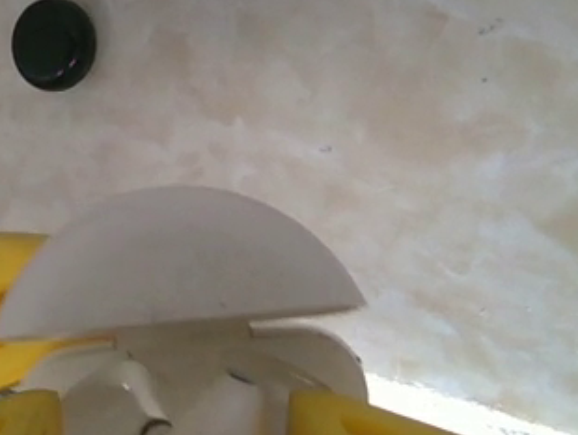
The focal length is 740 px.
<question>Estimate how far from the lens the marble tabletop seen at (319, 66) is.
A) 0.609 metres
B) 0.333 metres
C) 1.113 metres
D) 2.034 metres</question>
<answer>B</answer>
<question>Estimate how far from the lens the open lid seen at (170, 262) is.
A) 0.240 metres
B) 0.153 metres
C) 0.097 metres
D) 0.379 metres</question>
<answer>C</answer>
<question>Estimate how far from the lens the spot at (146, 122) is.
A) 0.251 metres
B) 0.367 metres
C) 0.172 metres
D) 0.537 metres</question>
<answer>B</answer>
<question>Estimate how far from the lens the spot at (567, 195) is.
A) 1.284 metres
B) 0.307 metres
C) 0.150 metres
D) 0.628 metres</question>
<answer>B</answer>
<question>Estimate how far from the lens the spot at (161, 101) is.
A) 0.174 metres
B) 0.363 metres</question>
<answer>B</answer>
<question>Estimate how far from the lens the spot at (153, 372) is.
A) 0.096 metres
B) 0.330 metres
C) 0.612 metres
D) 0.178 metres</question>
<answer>A</answer>
